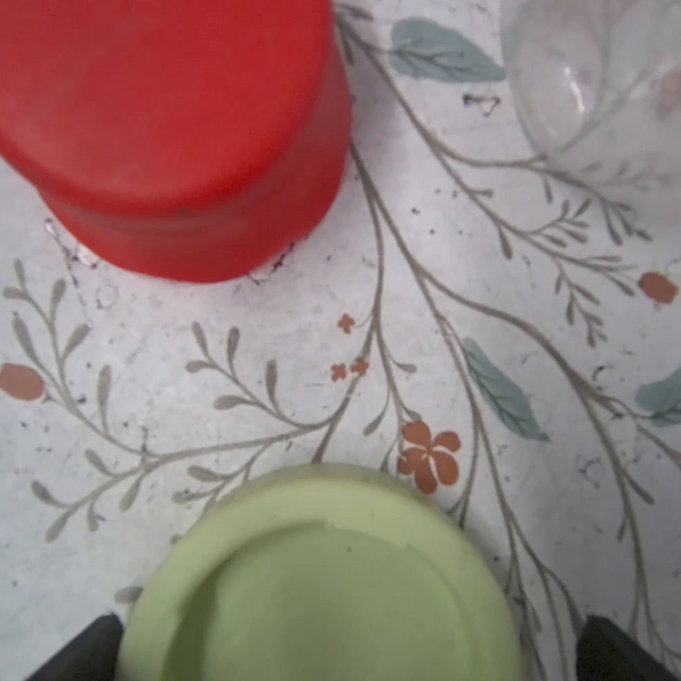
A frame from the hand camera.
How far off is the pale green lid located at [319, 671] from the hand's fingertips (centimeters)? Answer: Right now, the pale green lid located at [319, 671] is 0.9 cm from the gripper tips.
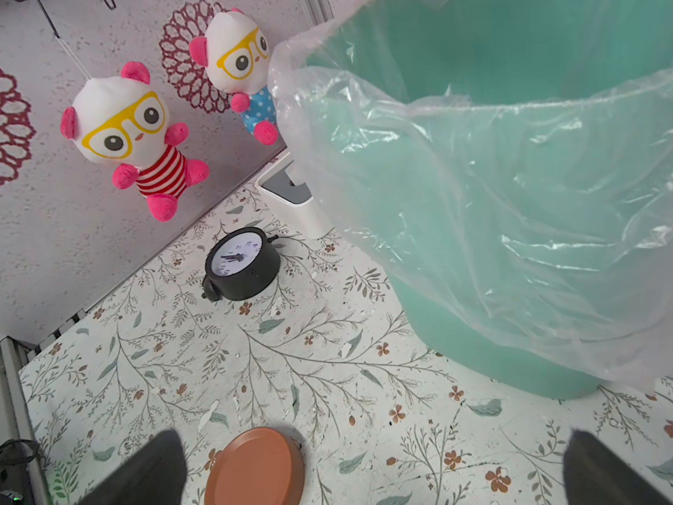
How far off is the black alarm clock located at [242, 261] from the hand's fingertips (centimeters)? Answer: Right now, the black alarm clock located at [242, 261] is 43.8 cm from the gripper tips.
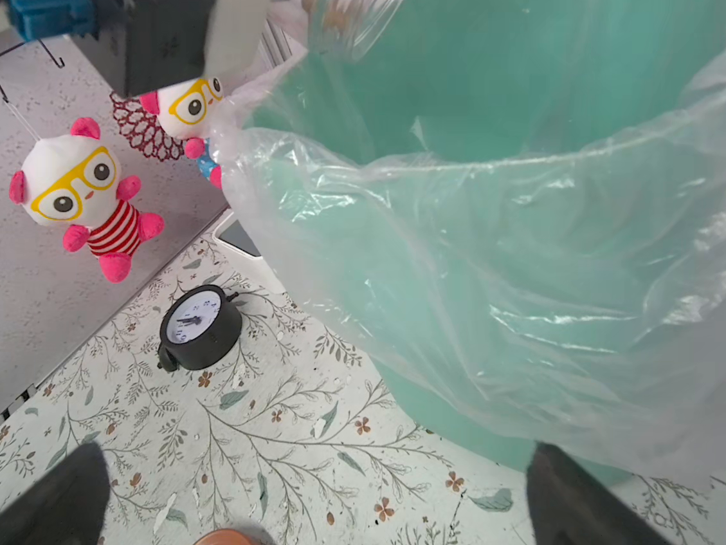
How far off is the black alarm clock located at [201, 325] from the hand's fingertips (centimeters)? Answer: Right now, the black alarm clock located at [201, 325] is 42.7 cm from the gripper tips.
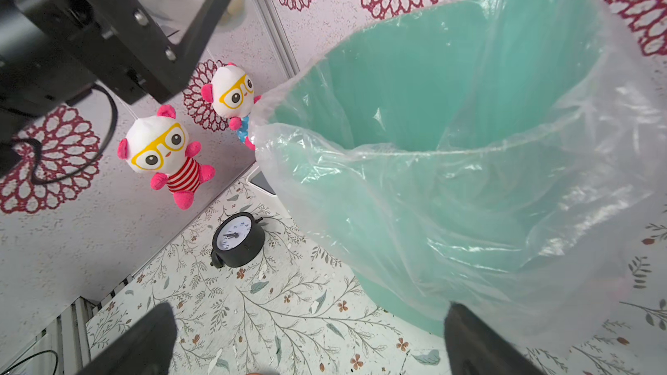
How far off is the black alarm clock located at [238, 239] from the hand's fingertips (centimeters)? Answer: Right now, the black alarm clock located at [238, 239] is 42.8 cm from the gripper tips.
